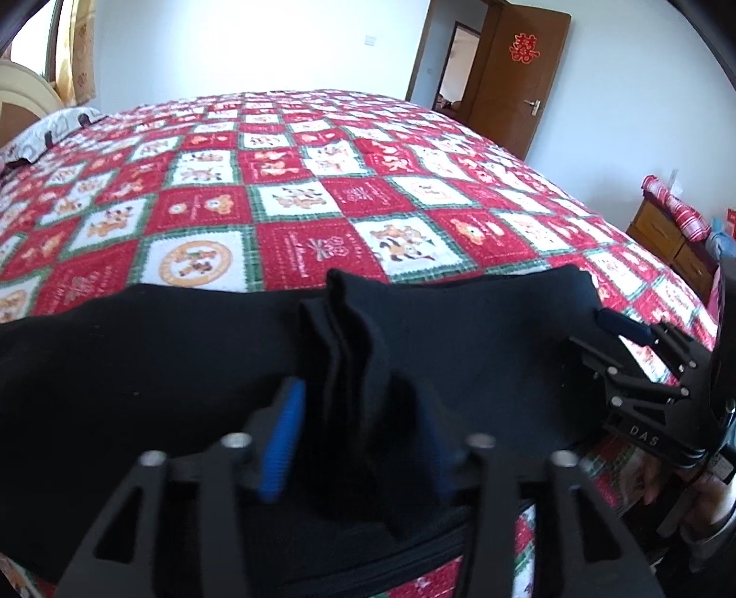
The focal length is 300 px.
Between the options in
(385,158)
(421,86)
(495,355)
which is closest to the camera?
(495,355)

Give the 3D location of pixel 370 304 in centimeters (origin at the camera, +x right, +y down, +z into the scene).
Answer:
(0.1, 0.2, 12.8)

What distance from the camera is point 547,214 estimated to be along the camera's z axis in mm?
386

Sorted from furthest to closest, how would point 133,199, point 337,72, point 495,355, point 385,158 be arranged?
point 337,72
point 385,158
point 133,199
point 495,355

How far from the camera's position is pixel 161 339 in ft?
0.335

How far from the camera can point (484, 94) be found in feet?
7.007

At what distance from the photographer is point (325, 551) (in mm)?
77

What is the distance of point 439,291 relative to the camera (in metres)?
0.158

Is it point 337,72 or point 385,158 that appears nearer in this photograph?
point 385,158

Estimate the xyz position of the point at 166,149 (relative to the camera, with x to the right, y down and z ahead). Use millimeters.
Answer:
(-304, -233, 328)

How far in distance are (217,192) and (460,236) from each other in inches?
9.43

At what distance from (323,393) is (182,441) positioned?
2.37 inches

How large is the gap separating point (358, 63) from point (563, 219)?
7.048ft

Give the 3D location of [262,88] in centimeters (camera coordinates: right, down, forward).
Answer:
(-71.3, -148.8, 156.8)

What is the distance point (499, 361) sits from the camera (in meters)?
0.148

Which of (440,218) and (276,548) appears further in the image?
(440,218)

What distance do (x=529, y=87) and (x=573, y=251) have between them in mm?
2484

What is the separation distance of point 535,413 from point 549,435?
1.7 cm

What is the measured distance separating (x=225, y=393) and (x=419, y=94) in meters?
4.448

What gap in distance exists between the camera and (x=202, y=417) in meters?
0.093

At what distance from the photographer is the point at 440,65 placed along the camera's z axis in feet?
10.209

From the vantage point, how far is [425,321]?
14.2cm

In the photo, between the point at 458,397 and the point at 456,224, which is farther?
the point at 456,224
